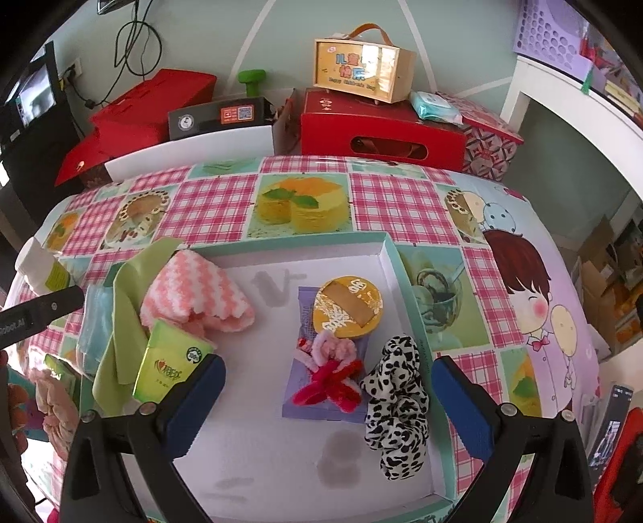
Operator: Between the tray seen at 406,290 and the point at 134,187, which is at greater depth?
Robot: point at 134,187
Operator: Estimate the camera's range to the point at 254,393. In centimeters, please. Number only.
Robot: 16.3
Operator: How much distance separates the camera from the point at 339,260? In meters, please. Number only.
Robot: 0.229
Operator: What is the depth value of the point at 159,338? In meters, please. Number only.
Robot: 0.133
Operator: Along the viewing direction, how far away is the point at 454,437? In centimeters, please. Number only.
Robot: 14.4
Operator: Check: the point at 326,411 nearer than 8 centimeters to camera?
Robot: no
